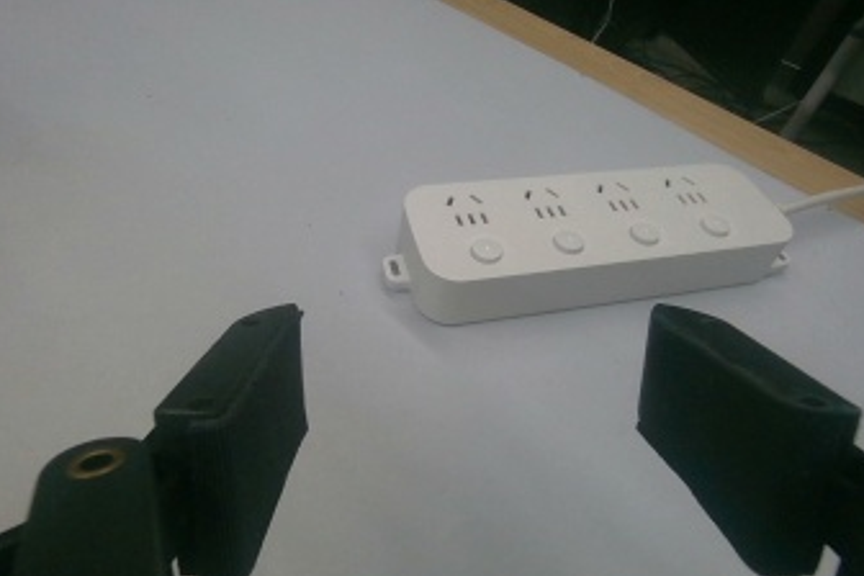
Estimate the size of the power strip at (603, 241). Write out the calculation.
Actual span ~ 21.0 cm
Endpoints: (388, 258), (790, 227)
Span in the image = sqrt((790 - 388)**2 + (258 - 227)**2) = 403 px
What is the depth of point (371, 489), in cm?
21.2
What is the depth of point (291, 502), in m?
0.205
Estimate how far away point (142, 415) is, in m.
0.221
